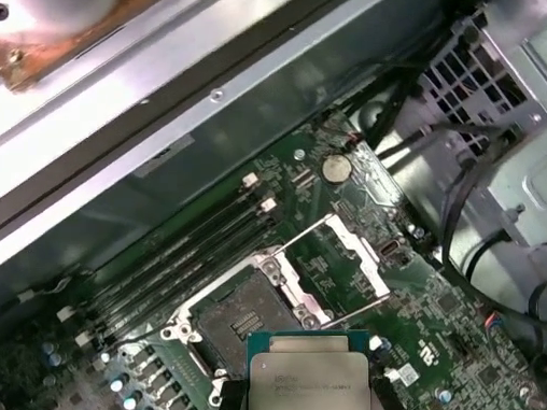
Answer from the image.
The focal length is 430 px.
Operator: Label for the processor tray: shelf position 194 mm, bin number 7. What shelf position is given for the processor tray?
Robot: 194 mm
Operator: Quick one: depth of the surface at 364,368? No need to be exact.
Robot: Approx. 0.15 m.
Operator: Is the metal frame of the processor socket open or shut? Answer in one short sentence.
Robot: The metal frame is open.
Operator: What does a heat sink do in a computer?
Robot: It draws heat away from hot parts.
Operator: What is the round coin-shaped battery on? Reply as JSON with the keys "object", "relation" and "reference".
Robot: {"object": "round coin-shaped battery", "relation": "on", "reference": "green circuit board"}
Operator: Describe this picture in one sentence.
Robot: The inside of a computer case is seen from above, with a green circuit board and a metal-topped chip at the bottom edge of the view.
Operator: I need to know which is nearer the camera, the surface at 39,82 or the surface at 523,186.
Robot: The surface at 523,186.
